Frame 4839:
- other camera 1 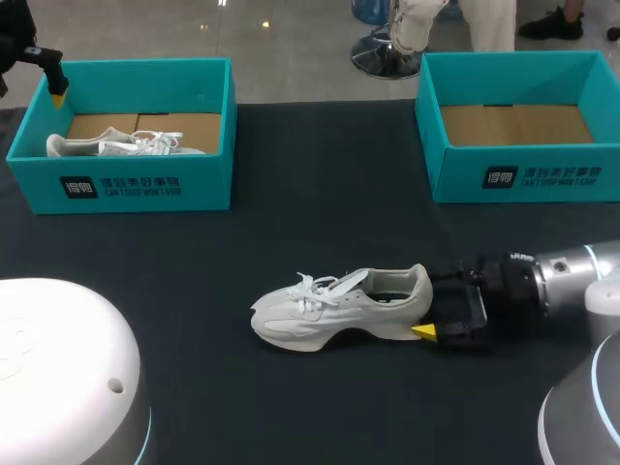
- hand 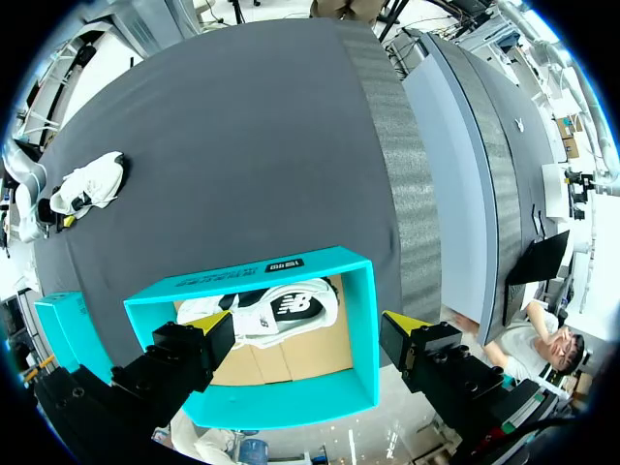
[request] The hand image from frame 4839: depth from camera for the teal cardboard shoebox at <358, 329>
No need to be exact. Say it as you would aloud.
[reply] Three hundred twenty-seven millimetres
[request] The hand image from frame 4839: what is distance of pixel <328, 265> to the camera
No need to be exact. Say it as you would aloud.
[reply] Two hundred fifty-nine millimetres
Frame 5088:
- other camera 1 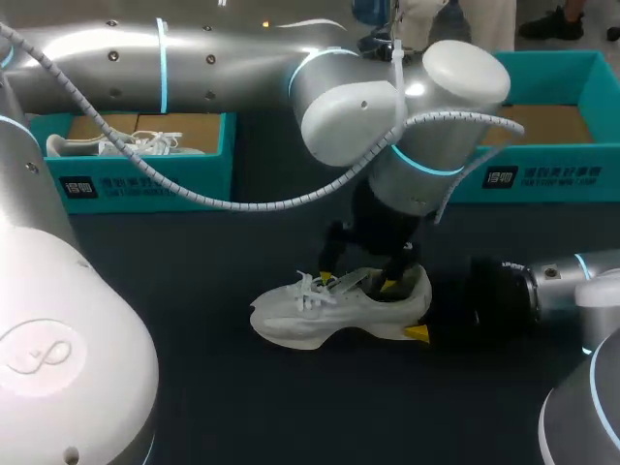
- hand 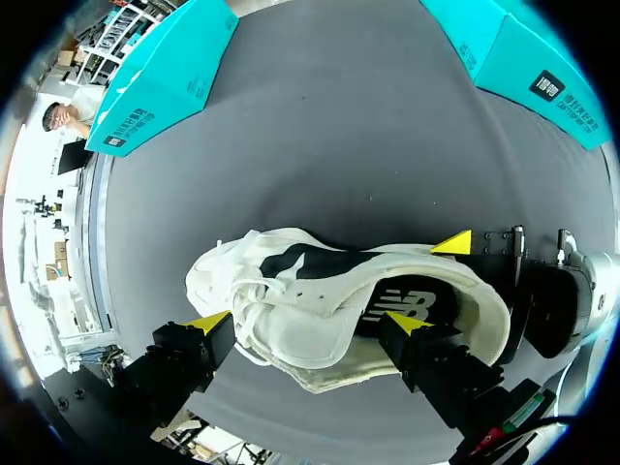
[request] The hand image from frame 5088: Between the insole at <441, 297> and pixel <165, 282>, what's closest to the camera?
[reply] The insole at <441, 297>
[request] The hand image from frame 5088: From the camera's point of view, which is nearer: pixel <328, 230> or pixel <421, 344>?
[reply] Pixel <421, 344>
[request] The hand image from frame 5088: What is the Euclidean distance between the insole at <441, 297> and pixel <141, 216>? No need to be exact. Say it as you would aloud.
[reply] Four hundred eighty-one millimetres
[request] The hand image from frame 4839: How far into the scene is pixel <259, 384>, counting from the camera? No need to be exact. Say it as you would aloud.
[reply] Three hundred seventy-eight millimetres
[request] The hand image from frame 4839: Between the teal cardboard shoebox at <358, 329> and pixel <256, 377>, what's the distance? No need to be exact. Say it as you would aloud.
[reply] Two hundred sixty-three millimetres
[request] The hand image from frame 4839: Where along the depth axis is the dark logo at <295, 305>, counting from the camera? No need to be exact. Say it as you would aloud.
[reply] Three hundred twenty-four millimetres
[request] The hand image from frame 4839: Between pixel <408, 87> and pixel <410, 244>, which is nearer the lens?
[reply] Pixel <410, 244>
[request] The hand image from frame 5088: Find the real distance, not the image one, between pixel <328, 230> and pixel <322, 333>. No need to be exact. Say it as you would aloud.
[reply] One hundred nineteen millimetres
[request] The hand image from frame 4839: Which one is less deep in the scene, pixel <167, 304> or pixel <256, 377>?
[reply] Pixel <167, 304>
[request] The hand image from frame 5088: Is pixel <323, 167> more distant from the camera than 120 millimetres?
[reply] Yes
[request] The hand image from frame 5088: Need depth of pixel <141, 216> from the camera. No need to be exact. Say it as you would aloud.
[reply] Three hundred seven millimetres
